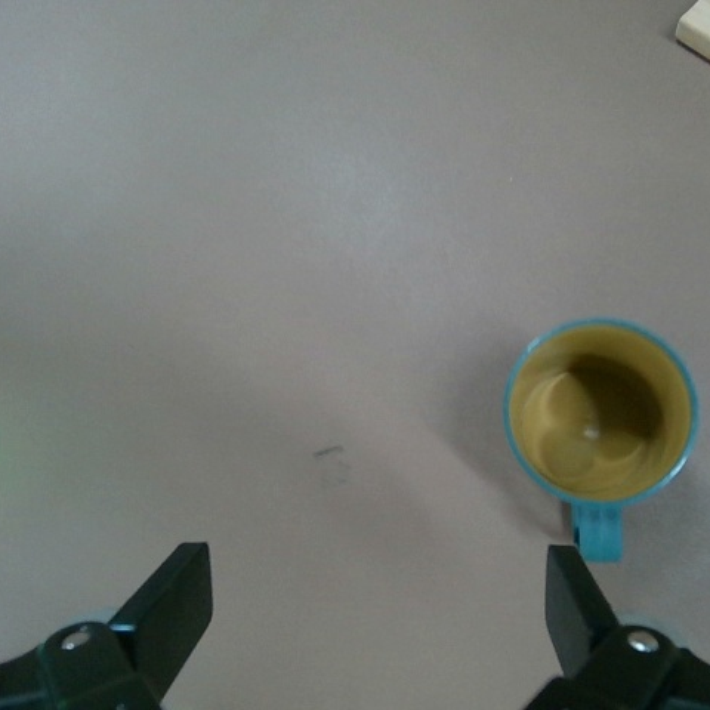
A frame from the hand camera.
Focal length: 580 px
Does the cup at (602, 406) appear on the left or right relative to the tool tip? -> right
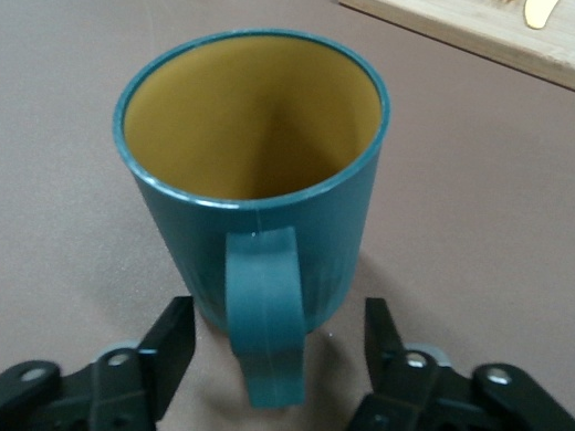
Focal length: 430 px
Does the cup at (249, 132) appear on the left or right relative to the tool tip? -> left
